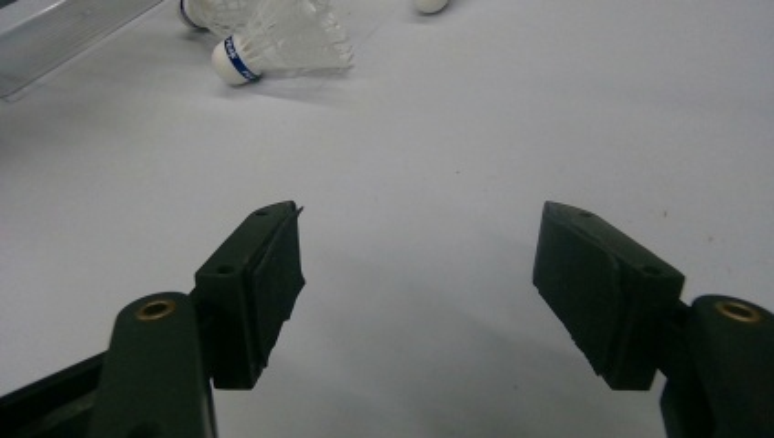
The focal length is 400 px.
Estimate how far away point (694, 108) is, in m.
0.167
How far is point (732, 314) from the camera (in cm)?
6.4
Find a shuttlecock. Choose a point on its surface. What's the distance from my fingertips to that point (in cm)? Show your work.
Where the fingertips would meet: pixel (417, 242), depth ≈ 11.2 cm
Shuttlecock: pixel (291, 39), depth ≈ 21.2 cm
Forward = object depth − fingertip depth = 21.2 − 11.2 = 10.0 cm
Right of the fingertips ≈ -6.0 cm
Down from the fingertips ≈ -10.3 cm
Distance = √(forward² + right² + down²) = √(10.0² + (-6.0)² + (-10.3)²) = 15.6 cm
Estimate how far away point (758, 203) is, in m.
0.133
